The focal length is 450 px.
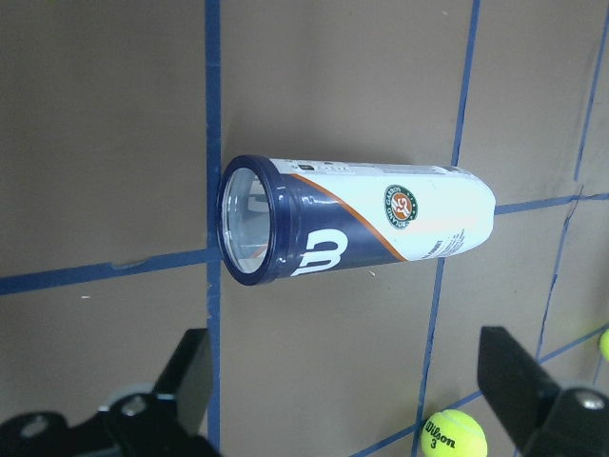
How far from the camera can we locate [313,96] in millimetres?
319

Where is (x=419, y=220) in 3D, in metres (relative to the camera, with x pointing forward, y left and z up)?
(0.299, -0.072, 0.004)

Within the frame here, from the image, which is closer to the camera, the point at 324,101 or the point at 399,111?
the point at 324,101

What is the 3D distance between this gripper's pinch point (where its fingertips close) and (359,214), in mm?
118

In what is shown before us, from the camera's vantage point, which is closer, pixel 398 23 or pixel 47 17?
pixel 47 17

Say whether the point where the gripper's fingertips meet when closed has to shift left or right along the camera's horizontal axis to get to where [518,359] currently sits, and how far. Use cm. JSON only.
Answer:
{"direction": "right", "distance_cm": 4.4}

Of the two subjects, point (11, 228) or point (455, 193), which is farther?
point (455, 193)

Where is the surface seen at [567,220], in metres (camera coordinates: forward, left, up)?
(0.581, -0.334, 0.009)

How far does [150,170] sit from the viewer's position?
0.268 metres

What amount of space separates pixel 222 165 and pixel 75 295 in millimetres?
118

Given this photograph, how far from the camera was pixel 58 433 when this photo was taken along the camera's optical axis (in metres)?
0.093

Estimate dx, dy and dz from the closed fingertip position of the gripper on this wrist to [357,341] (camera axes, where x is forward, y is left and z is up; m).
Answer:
(0.250, -0.030, -0.066)

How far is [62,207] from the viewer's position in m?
0.246

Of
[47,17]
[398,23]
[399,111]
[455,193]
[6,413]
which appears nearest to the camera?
[47,17]

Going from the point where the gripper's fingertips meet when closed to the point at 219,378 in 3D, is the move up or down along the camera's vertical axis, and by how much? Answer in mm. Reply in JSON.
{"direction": "down", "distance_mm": 74}

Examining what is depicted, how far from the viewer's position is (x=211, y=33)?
0.880 feet

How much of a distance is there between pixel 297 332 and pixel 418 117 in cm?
20.9

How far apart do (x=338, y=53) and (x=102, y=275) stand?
0.717ft

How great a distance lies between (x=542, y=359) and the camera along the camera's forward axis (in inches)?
25.40

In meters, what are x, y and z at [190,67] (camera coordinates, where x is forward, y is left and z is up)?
(0.266, 0.073, 0.096)

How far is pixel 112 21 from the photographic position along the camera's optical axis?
0.238 metres

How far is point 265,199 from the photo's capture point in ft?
0.863

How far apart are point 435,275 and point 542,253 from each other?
0.204 meters

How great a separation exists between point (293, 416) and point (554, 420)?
32.5 cm

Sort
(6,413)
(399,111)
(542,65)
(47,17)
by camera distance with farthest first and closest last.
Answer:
(542,65)
(399,111)
(6,413)
(47,17)

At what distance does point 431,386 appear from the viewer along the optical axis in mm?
496

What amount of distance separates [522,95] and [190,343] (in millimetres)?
446
